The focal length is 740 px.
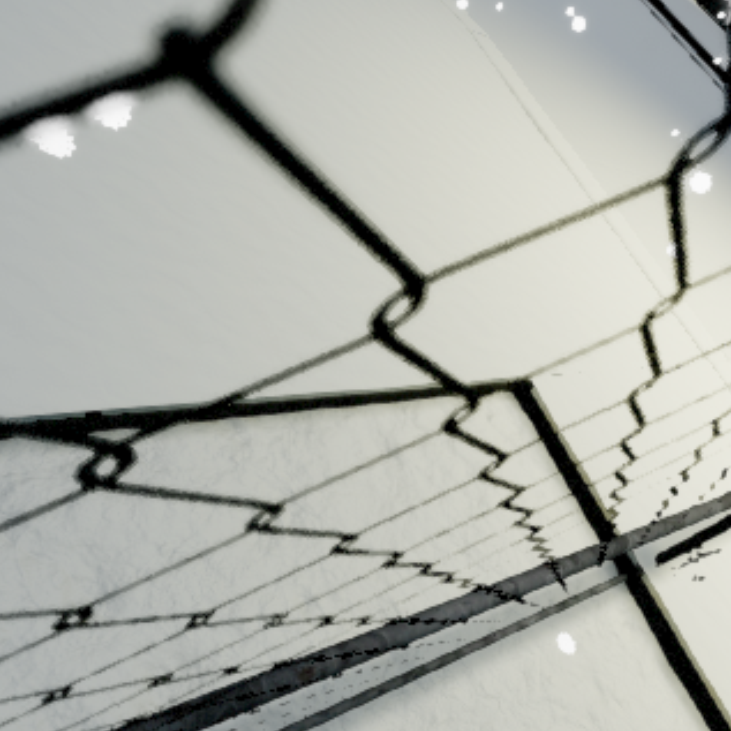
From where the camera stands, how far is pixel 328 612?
283 centimetres

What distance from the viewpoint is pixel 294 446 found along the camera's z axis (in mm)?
3234

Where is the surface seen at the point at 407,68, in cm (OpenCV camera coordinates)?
(36, -250, 616)

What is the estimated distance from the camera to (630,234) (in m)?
6.66

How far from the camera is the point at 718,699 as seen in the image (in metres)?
3.76

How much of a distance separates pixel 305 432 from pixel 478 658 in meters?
1.21

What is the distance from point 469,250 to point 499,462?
15.0ft

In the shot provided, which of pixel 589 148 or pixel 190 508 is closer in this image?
pixel 190 508

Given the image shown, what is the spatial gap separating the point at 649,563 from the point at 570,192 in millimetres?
3747

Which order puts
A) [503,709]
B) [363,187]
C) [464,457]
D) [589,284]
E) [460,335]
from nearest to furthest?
[503,709], [464,457], [460,335], [363,187], [589,284]

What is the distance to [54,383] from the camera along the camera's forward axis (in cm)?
261

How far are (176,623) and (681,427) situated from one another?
3794 millimetres

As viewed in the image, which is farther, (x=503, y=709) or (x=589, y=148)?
(x=589, y=148)

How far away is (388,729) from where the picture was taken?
2.69 meters

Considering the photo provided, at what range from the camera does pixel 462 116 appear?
6179mm

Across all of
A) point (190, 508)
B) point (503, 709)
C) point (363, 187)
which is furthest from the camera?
point (363, 187)

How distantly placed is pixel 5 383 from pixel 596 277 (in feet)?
14.7

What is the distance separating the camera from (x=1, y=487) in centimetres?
246

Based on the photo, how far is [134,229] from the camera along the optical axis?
10.8 feet

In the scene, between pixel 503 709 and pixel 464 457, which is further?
pixel 464 457

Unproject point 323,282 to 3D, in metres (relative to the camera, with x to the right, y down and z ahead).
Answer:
(-0.20, -0.43, 3.79)

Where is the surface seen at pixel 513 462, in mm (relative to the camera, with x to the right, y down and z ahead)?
(813, 525, 4002)

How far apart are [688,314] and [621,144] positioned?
3.99 meters
